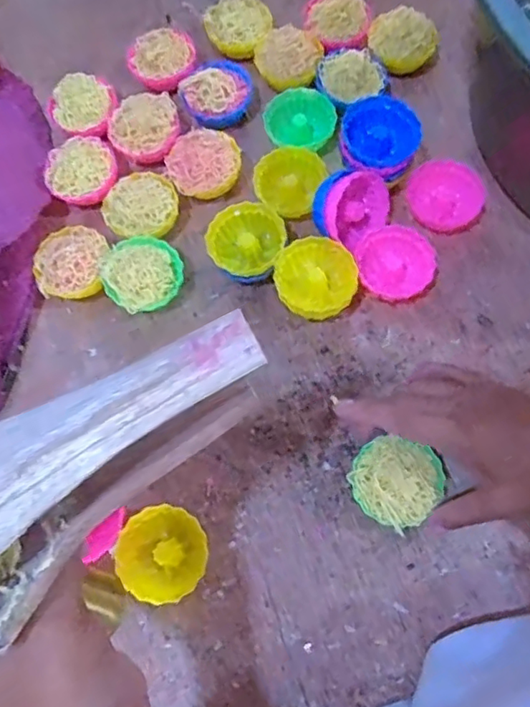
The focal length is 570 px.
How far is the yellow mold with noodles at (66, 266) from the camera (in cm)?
46.8
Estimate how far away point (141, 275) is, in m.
0.439
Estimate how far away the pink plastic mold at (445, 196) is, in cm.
47.1
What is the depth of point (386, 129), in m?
0.447
